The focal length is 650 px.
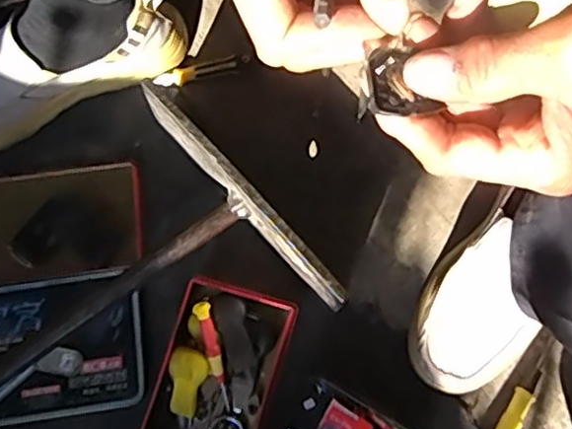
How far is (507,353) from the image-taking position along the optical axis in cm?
55.6

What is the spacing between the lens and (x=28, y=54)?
57.5cm

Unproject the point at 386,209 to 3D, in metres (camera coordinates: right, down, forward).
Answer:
(0.096, -0.005, 0.616)

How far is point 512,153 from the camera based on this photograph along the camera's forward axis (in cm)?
24.2

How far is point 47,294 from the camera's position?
61.6cm

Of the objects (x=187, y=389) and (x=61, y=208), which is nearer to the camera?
(x=187, y=389)

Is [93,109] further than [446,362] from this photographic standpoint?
Yes

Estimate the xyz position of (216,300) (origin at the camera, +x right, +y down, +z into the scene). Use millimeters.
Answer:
(-58, 72, 579)

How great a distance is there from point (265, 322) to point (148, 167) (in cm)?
18.8

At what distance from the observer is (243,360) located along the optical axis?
57.3cm

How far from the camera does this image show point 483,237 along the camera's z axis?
0.54 metres

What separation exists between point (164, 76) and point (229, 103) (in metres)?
0.07

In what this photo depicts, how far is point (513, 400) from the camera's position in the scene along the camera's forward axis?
571 millimetres

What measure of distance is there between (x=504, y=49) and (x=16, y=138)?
1.737 feet

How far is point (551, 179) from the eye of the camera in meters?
0.24

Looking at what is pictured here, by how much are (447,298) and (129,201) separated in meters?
0.31

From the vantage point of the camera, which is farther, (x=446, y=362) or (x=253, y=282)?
(x=253, y=282)

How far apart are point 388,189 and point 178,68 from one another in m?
0.24

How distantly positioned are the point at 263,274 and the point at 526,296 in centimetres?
23.3

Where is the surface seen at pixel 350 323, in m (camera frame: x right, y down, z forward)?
(0.060, 0.097, 0.593)

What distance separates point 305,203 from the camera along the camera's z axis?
628mm
